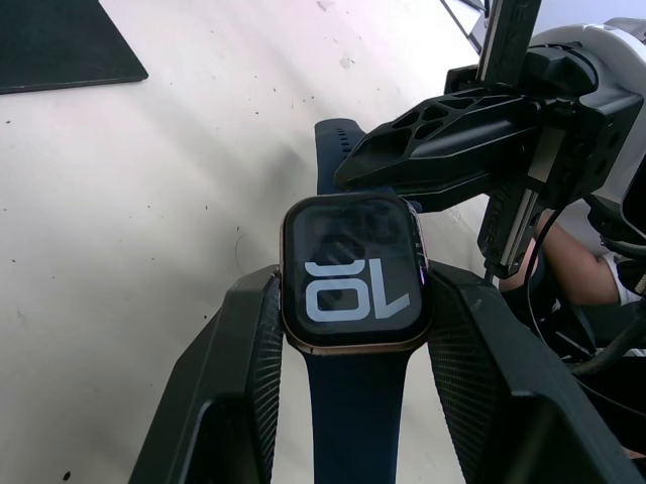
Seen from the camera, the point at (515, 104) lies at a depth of 4.8 inches.
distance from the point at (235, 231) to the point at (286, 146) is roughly 2.8 inches
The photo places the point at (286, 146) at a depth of 8.9 inches.
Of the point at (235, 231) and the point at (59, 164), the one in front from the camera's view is the point at (59, 164).
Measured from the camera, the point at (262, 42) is 9.9 inches away.
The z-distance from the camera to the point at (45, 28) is 6.1 inches.
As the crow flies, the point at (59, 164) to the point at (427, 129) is 5.0 inches.
